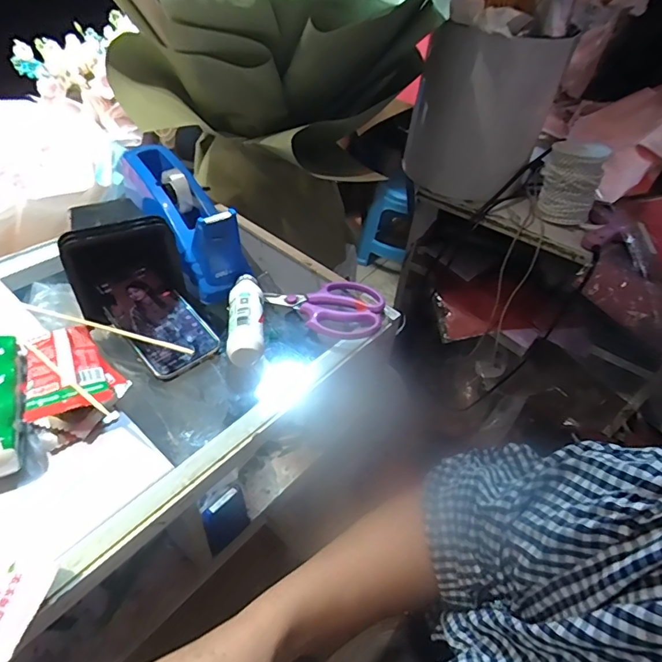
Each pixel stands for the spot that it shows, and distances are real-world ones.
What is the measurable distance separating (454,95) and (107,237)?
0.624m

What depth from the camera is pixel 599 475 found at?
9.79 inches

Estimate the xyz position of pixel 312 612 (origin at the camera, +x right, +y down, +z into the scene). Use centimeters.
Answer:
(-1.2, 17.8, 28.7)

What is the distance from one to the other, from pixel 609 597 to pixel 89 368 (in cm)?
41.4

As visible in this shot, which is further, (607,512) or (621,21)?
(621,21)

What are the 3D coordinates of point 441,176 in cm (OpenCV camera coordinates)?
(22.8, -31.9, 93.7)

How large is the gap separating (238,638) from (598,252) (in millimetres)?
743

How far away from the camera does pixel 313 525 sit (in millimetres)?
1078

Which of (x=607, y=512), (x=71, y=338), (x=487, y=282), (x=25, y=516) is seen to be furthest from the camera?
(x=487, y=282)

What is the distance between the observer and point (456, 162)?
0.882 metres

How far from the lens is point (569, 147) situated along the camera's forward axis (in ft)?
2.425

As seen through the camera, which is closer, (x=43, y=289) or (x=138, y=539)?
(x=138, y=539)

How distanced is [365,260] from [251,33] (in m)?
1.380

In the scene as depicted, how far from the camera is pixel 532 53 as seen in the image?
0.717 metres

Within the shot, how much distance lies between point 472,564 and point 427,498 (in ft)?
0.184

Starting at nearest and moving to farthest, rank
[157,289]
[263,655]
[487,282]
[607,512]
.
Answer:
[607,512], [263,655], [157,289], [487,282]

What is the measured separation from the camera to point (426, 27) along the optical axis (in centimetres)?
62.2

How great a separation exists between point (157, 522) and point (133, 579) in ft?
0.514

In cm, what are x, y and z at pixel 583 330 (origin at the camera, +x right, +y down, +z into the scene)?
(45.2, -0.2, 81.3)

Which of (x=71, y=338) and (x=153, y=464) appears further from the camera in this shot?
(x=71, y=338)

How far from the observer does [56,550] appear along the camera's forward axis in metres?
0.323

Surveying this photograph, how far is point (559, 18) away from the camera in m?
0.660

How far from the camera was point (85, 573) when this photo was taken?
325mm
